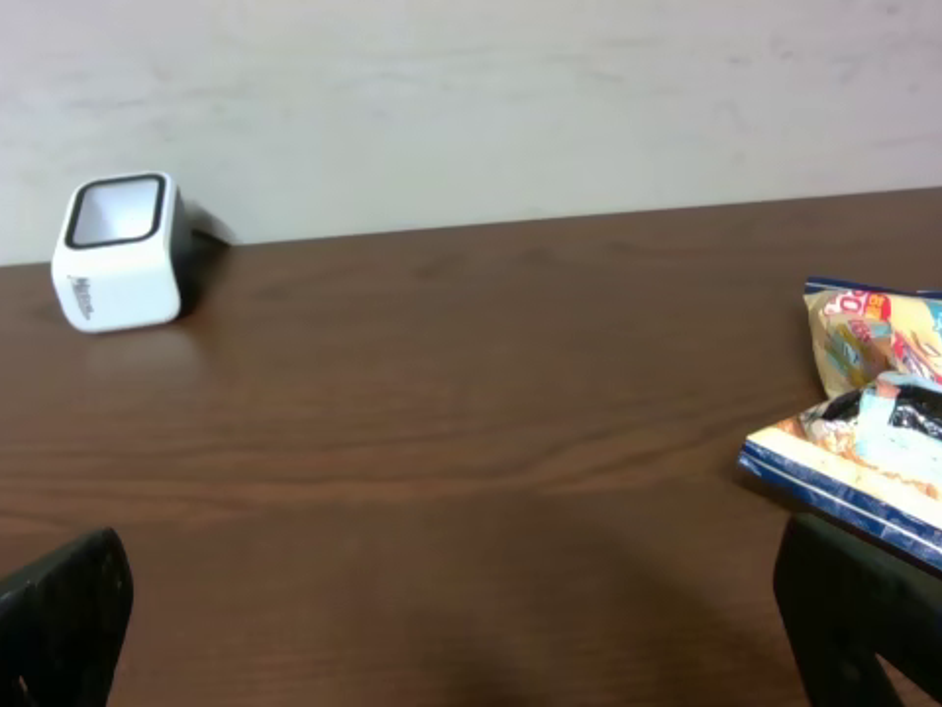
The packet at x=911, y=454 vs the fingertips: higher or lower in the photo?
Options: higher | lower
higher
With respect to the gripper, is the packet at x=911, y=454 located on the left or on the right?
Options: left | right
right
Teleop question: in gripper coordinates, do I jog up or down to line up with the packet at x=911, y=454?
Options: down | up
down
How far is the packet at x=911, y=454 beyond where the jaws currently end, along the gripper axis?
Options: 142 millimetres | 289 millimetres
142 millimetres
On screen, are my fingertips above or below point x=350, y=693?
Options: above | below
above
